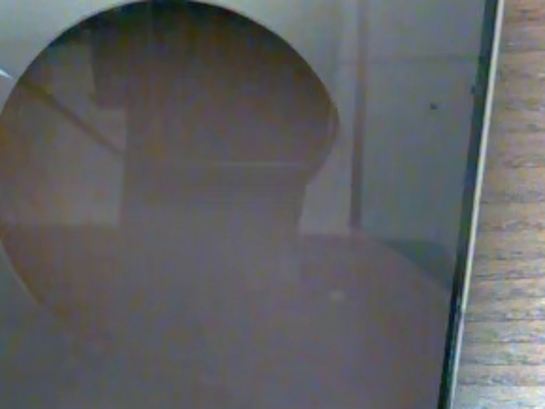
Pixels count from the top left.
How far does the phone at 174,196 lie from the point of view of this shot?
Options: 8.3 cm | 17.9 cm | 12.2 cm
8.3 cm
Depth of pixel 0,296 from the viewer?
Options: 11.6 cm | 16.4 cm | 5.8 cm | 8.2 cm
8.2 cm
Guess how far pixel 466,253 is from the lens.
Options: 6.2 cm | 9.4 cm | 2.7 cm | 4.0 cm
9.4 cm
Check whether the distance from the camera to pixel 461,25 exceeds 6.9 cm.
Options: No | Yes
Yes
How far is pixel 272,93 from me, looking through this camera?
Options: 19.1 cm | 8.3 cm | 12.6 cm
8.3 cm
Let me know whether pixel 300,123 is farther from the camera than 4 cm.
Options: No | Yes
Yes
